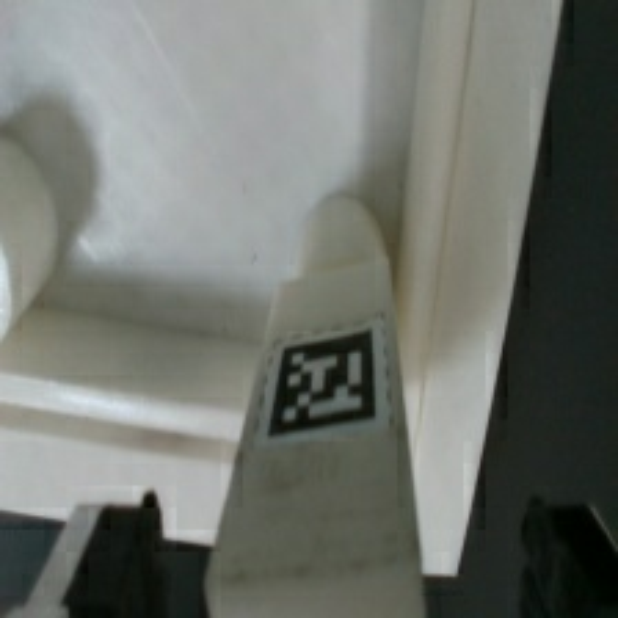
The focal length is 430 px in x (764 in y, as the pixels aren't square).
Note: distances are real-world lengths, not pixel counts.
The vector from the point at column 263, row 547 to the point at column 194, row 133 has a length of 9.6cm.
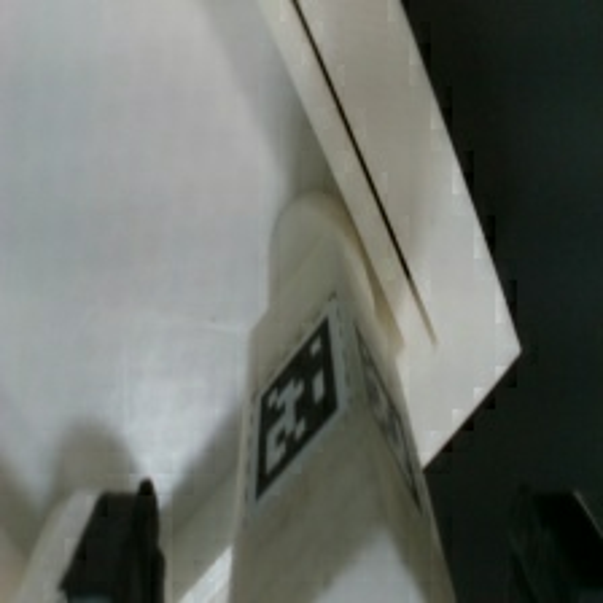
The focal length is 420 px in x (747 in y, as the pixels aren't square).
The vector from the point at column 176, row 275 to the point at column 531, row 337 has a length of 13.4cm.
